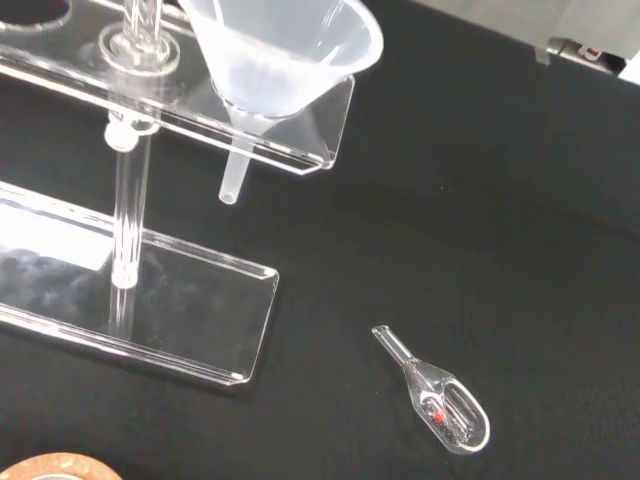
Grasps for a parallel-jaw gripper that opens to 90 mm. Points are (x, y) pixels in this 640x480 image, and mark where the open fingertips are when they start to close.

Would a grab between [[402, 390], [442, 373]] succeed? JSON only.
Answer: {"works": true}

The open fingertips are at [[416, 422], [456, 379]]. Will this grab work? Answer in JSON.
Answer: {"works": true}

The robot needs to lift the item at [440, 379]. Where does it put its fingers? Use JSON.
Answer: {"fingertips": [[395, 413], [463, 373]]}

